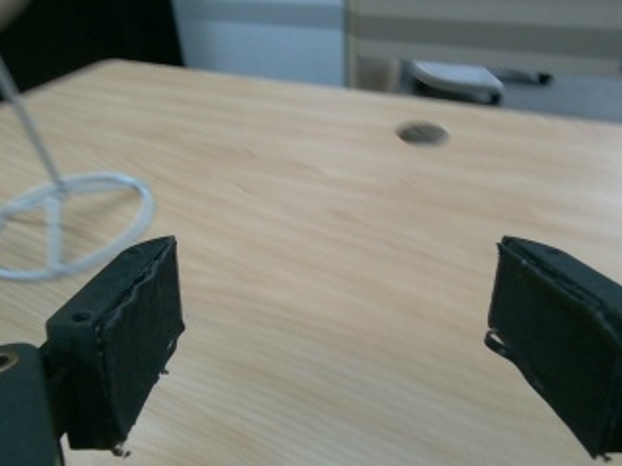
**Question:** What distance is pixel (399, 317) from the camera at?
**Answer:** 25.1 centimetres

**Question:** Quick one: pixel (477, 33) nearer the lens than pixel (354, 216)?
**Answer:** no

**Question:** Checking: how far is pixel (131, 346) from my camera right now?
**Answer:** 7.2 centimetres

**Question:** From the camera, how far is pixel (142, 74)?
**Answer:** 63.0 centimetres

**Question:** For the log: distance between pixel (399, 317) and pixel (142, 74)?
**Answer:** 56.7 centimetres

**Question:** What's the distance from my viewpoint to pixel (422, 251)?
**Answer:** 29.5 centimetres

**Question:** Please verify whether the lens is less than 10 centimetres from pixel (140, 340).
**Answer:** yes

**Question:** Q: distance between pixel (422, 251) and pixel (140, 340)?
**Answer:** 24.4 centimetres

